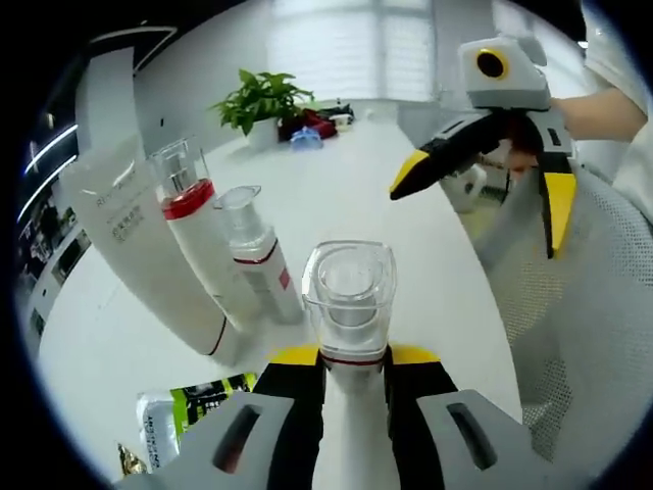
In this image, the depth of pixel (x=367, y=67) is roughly 148cm.
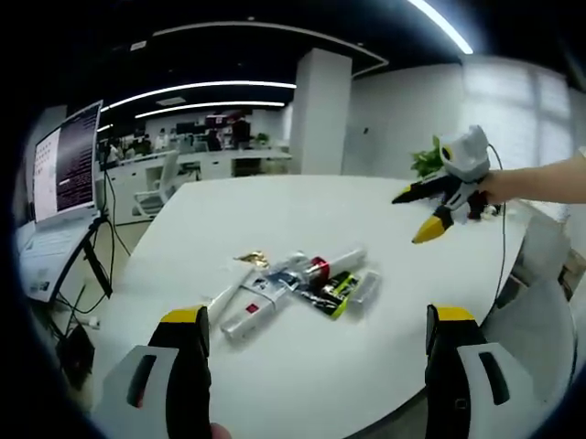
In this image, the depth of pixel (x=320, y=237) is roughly 49cm.
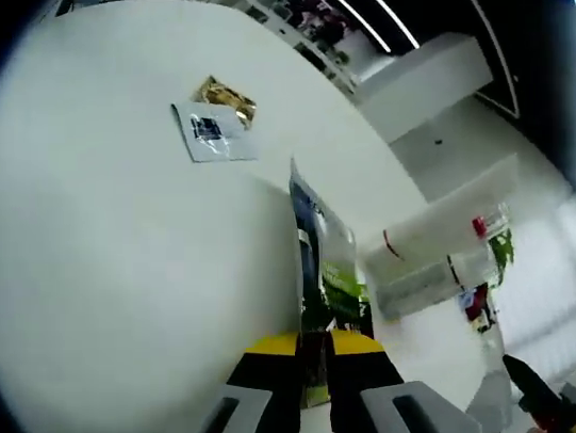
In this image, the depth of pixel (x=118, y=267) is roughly 8cm.
